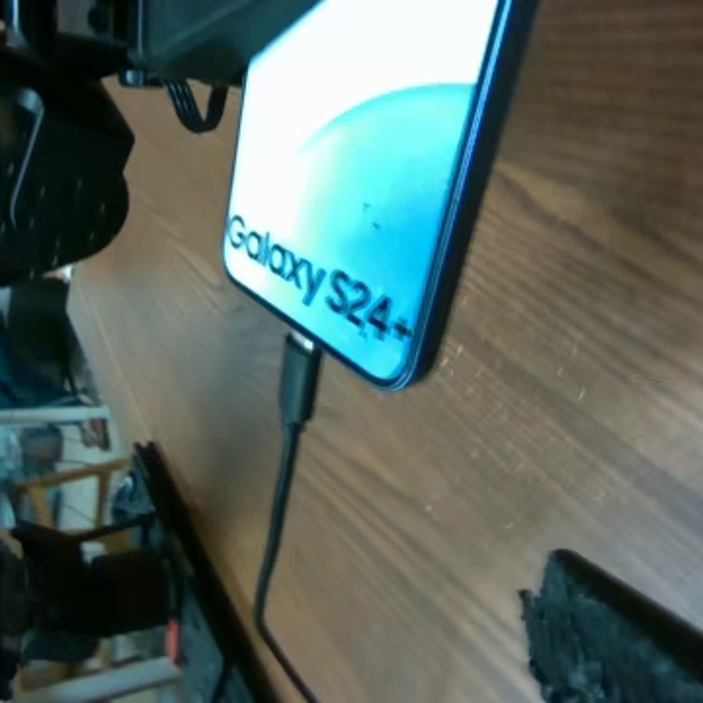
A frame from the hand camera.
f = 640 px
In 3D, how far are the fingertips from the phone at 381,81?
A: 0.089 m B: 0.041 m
A
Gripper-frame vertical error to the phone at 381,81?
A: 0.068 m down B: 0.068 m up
B
